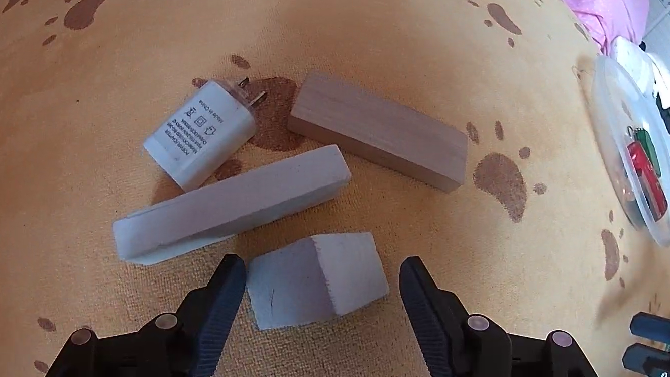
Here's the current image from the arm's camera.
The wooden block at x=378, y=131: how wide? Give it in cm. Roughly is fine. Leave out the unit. 3
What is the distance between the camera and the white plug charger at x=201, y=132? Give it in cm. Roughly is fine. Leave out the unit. 12
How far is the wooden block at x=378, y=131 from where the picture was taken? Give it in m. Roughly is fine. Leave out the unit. 0.14
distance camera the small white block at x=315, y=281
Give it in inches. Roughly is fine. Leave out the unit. 4
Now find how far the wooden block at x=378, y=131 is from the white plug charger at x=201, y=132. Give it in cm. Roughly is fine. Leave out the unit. 8
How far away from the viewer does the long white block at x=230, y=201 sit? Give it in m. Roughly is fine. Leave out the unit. 0.10
